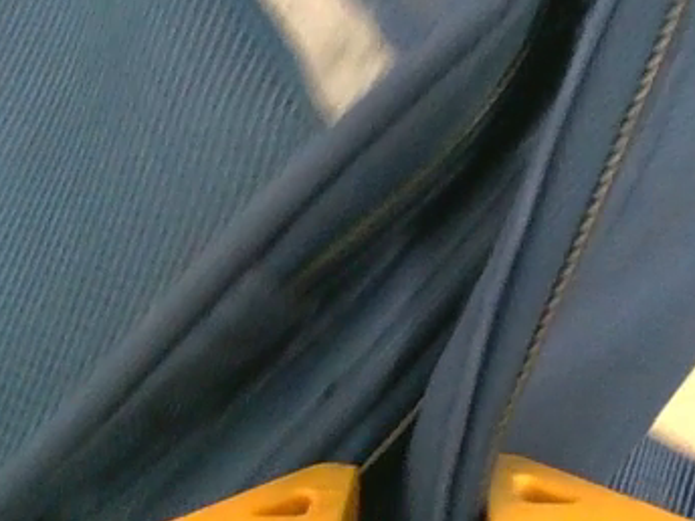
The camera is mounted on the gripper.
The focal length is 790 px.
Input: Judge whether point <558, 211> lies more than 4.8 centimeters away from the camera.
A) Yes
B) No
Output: A)
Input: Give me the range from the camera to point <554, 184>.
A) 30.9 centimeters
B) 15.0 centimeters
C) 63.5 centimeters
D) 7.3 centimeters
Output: D)
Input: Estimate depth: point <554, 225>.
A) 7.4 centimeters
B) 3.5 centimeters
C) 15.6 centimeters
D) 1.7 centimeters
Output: A)
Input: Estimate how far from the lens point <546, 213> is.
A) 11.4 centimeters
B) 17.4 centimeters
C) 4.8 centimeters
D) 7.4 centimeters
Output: D)
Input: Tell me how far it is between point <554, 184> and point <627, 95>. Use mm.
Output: 11 millimeters
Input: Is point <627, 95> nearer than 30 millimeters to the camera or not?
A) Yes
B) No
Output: B)
